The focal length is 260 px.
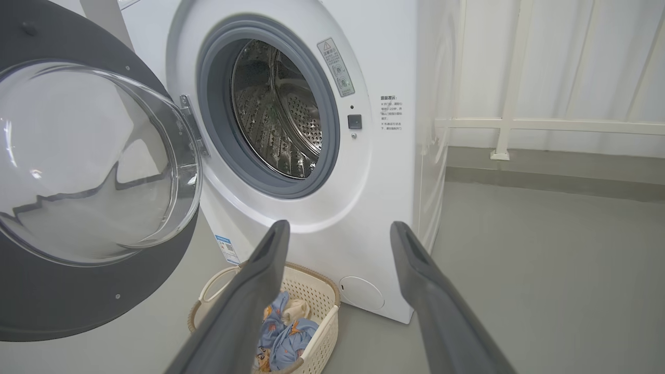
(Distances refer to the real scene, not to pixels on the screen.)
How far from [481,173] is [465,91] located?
370 mm

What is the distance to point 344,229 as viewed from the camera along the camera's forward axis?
1.669 feet

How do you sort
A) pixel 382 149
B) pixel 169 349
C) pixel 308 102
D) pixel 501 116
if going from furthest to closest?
pixel 501 116 > pixel 308 102 > pixel 169 349 > pixel 382 149

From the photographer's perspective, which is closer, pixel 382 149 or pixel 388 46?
pixel 388 46

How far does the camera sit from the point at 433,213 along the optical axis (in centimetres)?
67.6

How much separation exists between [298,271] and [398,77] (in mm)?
466

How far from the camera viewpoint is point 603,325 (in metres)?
0.525

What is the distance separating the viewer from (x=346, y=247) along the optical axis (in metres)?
0.534

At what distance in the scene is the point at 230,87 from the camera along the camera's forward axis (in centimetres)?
59.0

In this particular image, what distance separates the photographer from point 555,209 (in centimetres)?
88.9

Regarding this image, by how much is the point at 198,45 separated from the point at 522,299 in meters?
0.916

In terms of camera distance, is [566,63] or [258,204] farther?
[566,63]

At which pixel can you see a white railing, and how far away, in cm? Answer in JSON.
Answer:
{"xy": [506, 125], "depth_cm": 106.3}

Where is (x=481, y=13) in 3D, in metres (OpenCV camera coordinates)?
(0.580, -0.751, 0.948)

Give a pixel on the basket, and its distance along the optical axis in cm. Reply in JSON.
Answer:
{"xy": [317, 295], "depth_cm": 61.3}

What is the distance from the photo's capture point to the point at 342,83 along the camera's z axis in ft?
1.258

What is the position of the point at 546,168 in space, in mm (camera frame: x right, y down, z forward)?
(877, -159, 1007)

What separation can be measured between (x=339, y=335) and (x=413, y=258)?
0.595m

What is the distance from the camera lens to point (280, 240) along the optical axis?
95mm
